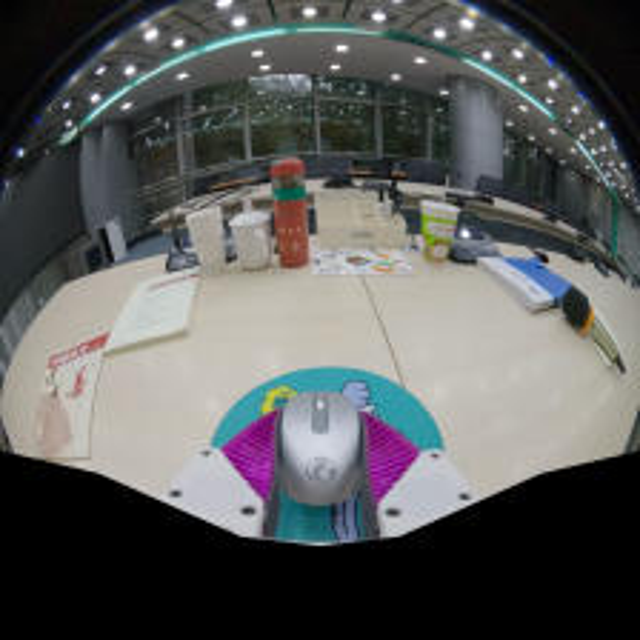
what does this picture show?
it's a fisheye view of a pale table in a meeting room, with a gripper around a silver computer mouse on a teal mat and cups, a red bottle, papers and books further back.
which of the pale table at (x=315, y=330) and the grey wireless mouse at (x=321, y=447) does the camera see from farther away
the pale table
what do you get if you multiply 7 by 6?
7 times 6 is 42.
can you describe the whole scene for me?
a gripper with purple ribbed fingers is at a silver mouse on a round teal mat, on a light-coloured table. around the table are some papers, a few cups, a red bottle, a pale box, books and a brush-like item. behind it there are more desks, large windows, a grey column and a ceiling full of small lights.
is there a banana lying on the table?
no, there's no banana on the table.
